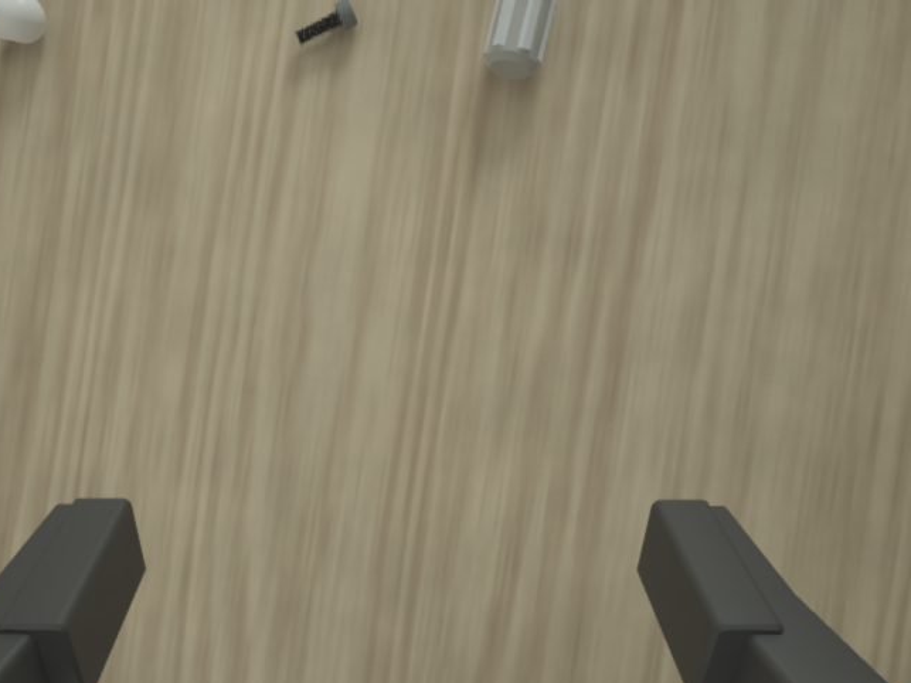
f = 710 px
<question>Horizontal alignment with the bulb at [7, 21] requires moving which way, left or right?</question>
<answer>left</answer>
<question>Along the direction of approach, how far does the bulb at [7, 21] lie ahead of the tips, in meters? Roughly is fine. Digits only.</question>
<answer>0.29</answer>
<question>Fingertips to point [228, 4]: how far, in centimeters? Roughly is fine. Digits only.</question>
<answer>32</answer>
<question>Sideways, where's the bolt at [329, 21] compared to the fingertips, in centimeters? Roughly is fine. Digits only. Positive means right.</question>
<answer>-3</answer>
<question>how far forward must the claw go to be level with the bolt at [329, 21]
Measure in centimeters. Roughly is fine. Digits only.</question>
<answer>29</answer>
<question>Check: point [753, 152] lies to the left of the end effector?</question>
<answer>No</answer>
